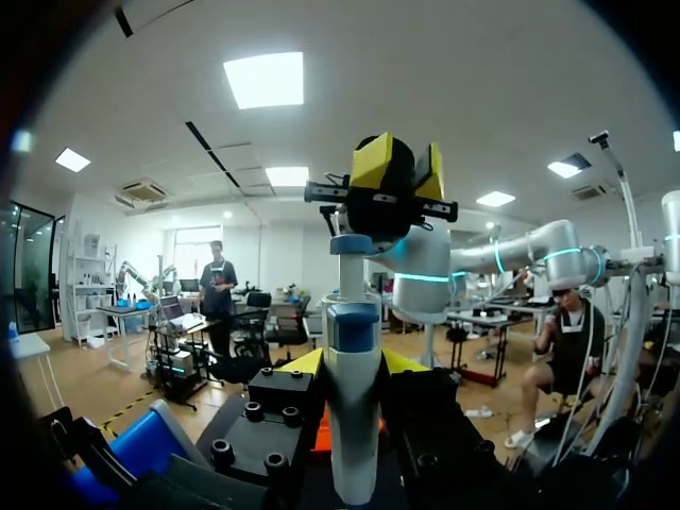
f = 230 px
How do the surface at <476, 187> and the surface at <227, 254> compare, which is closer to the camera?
the surface at <476, 187>
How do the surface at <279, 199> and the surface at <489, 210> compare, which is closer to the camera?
the surface at <279, 199>
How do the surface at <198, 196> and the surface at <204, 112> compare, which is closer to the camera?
the surface at <204, 112>
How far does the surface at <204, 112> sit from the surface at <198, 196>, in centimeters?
235 centimetres
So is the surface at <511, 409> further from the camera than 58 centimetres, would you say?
yes
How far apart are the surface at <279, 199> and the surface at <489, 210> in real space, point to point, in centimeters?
444 centimetres
